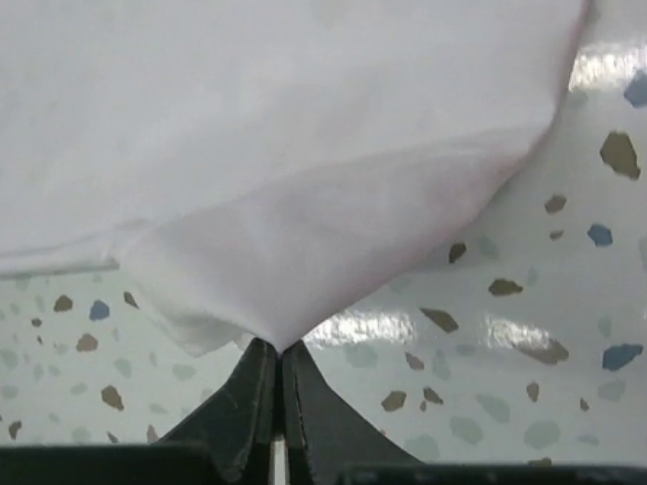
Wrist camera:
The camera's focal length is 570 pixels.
Q1. Depth reading at point (122, 151)? Answer in inches. Tell me briefly.
A1. The camera is 12.8 in from point (122, 151).

Q2. Point (93, 73) is less than 10 in from camera, true?
A2. No.

Q3. I'd like to know which is nearer the camera: point (61, 372) or point (565, 229). Tell me briefly.
A3. Closer: point (565, 229)

